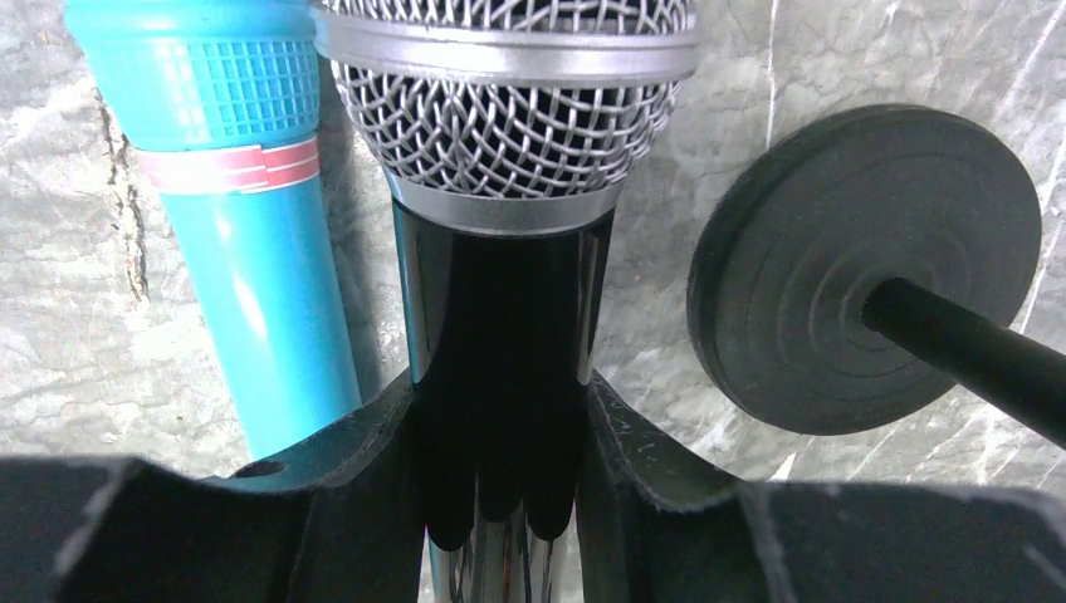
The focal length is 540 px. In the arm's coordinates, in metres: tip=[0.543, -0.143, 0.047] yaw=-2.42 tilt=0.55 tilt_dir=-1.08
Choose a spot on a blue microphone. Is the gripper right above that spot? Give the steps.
Blue microphone: pixel (257, 240)
Spot straight below the gripper: (509, 368)
Error right in the picture ≈ -0.057 m
Error up in the picture ≈ 0.040 m
Picture right, in the arm's axes = (cos(yaw), sin(yaw)) = (cos(-2.42), sin(-2.42)) = (-0.751, -0.661)
Picture up, in the arm's axes = (-sin(yaw), cos(yaw)) = (0.661, -0.751)
Move = error right × picture right + error up × picture up = -0.057 × (-0.751, -0.661) + 0.040 × (0.661, -0.751) = (0.069, 0.008) m
Target = tip + move = (0.543, -0.143) + (0.069, 0.008) = (0.612, -0.135) m
Distance to move = √(0.069² + 0.008²) = 0.069 m
Lined up (within 0.02 m)? 0.069 ≥ 0.02, so no
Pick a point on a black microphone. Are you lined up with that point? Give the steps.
Black microphone: pixel (503, 289)
Spot straight below the gripper: (509, 368)
Error right in the picture ≈ -0.005 m
Error up in the picture ≈ 0.041 m
Picture right, in the arm's axes = (cos(yaw), sin(yaw)) = (cos(-2.42), sin(-2.42)) = (-0.751, -0.661)
Picture up, in the arm's axes = (-sin(yaw), cos(yaw)) = (0.661, -0.751)
Move = error right × picture right + error up × picture up = -0.005 × (-0.751, -0.661) + 0.041 × (0.661, -0.751) = (0.031, -0.027) m
Target = tip + move = (0.543, -0.143) + (0.031, -0.027) = (0.574, -0.170) m
Distance to move = √(0.031² + (-0.027)²) = 0.041 m
Lined up (within 0.02 m)? 0.041 ≥ 0.02, so no
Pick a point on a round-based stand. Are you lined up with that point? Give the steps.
Round-based stand: pixel (869, 264)
Spot straight below the gripper: (509, 368)
Error right in the picture ≈ 0.105 m
Error up in the picture ≈ 0.026 m
Picture right, in the arm's axes = (cos(yaw), sin(yaw)) = (cos(-2.42), sin(-2.42)) = (-0.751, -0.661)
Picture up, in the arm's axes = (-sin(yaw), cos(yaw)) = (0.661, -0.751)
Move = error right × picture right + error up × picture up = 0.105 × (-0.751, -0.661) + 0.026 × (0.661, -0.751) = (-0.062, -0.089) m
Target = tip + move = (0.543, -0.143) + (-0.062, -0.089) = (0.481, -0.232) m
Distance to move = √((-0.062)² + (-0.089)²) = 0.108 m
Lined up (within 0.02 m)? 0.108 ≥ 0.02, so no
